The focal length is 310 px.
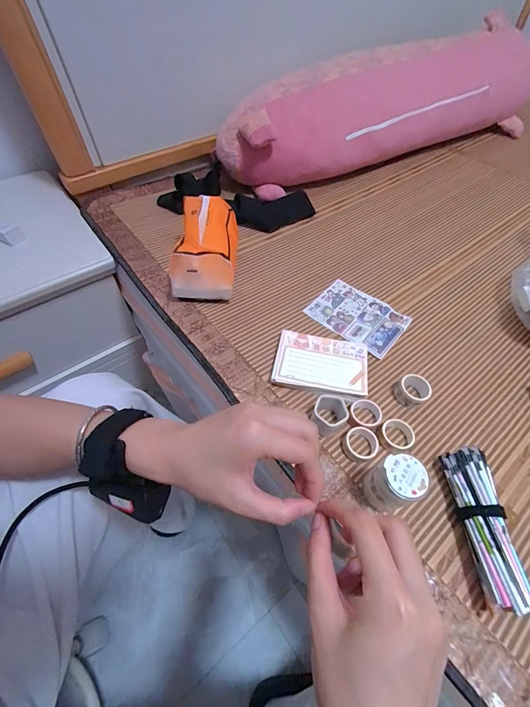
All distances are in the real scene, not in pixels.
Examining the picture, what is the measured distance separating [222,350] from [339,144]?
0.520 meters

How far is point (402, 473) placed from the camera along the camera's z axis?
0.931 ft

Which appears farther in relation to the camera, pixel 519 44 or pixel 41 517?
pixel 519 44

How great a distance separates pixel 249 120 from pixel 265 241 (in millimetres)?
219

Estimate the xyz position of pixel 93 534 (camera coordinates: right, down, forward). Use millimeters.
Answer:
(-196, 206, 358)

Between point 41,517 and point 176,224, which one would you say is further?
point 176,224

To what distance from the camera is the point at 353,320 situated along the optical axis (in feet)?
1.586

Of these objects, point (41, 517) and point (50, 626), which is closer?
point (41, 517)

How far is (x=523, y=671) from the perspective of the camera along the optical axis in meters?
0.254

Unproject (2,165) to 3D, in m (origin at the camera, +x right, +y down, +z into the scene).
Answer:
(-0.656, -0.469, 0.785)

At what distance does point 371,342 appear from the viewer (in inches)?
17.80

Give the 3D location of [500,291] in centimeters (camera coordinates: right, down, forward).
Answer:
(39.8, -10.4, 53.0)

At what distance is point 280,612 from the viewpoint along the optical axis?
24.70 inches

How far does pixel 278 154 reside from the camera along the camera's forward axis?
614 millimetres

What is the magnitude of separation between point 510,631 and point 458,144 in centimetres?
101.4

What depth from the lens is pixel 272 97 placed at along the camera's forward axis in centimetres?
61.1

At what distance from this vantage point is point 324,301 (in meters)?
0.502

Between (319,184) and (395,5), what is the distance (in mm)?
902

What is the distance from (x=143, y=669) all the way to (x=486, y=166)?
4.289ft

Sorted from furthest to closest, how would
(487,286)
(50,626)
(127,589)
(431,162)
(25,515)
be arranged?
1. (431,162)
2. (127,589)
3. (487,286)
4. (50,626)
5. (25,515)

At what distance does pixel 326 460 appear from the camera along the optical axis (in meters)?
0.348

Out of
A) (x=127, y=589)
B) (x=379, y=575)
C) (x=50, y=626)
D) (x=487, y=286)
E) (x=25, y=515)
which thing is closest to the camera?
(x=379, y=575)

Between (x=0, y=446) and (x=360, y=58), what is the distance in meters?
0.878
